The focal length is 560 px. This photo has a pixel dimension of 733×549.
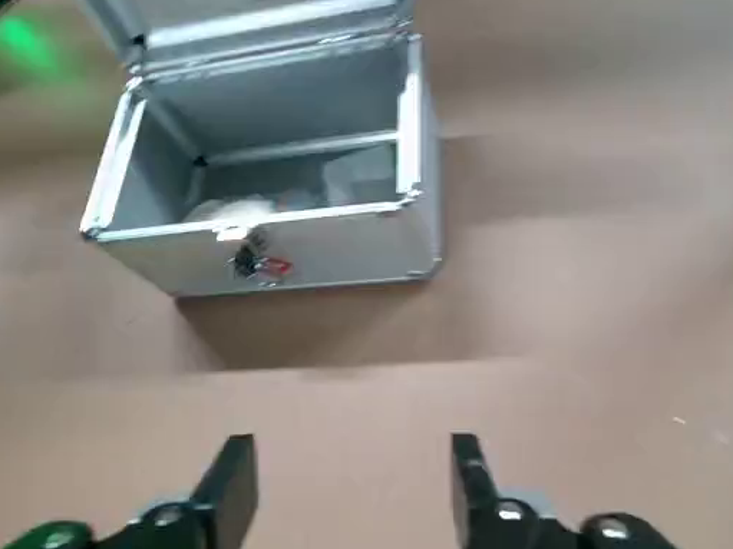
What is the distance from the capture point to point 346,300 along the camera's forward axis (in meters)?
0.466

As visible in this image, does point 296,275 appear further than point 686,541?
Yes

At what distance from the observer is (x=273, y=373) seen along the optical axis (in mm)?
454

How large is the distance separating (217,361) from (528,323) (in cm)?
25.6

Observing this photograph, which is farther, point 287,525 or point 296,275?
point 296,275

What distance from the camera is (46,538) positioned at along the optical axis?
0.101 meters

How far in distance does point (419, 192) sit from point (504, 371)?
0.150m

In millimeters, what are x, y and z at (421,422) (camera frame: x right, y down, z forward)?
(40, 108, 407)

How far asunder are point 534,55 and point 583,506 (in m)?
0.402

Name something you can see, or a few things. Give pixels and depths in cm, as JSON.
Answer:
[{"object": "box", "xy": [270, 250], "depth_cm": 40.5}]

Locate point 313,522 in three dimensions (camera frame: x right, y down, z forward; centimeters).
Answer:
(-3.7, 17.5, 39.8)

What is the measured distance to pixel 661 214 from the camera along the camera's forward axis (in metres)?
0.426

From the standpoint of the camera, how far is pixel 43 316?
544mm

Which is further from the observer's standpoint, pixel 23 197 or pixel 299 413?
pixel 23 197

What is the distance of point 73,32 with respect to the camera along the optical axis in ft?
2.443

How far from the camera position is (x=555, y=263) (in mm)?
431

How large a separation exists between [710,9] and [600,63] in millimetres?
116

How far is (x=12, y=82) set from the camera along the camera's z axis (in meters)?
0.728
